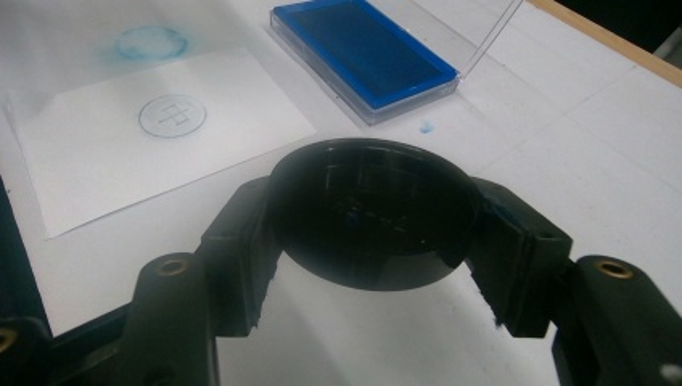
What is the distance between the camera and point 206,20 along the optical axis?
0.285 metres

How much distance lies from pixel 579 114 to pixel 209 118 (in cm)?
28.2

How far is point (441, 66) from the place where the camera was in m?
0.262

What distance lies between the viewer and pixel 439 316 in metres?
0.164

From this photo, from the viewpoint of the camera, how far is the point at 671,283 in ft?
0.636

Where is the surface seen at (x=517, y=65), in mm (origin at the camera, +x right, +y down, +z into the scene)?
(158, -114, 311)

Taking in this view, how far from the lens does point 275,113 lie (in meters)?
0.230

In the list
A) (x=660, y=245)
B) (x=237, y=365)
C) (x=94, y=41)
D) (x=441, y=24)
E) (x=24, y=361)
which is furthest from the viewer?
(x=441, y=24)

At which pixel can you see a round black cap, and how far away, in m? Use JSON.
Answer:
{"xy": [370, 213], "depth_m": 0.090}

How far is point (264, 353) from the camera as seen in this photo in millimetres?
144

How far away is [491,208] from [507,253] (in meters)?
0.011

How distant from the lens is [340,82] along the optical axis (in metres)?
0.244

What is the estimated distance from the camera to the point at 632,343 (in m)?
0.047

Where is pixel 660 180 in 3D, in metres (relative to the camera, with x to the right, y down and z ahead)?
(0.226, -0.008, 0.245)

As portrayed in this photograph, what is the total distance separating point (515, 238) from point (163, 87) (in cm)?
23.5

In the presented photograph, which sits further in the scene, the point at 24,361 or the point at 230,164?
the point at 230,164

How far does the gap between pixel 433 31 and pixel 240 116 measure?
21.0 cm

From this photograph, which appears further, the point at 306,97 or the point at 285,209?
the point at 306,97
